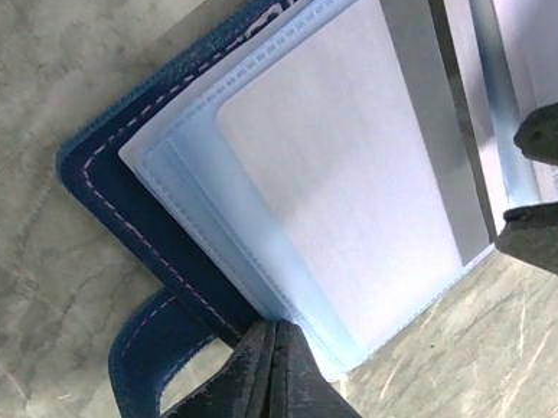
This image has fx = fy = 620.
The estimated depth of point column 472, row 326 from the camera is 8.0 inches.
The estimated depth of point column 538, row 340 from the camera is 9.3 inches.
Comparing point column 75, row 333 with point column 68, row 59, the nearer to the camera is point column 68, row 59.
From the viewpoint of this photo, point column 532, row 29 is 5.2 inches away.
